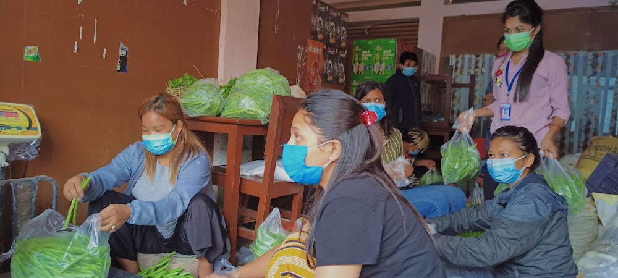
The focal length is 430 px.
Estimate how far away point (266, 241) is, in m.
2.285
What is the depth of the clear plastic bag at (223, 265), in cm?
238.7
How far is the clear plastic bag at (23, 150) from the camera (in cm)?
207.6
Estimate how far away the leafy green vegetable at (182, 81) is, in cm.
299.8
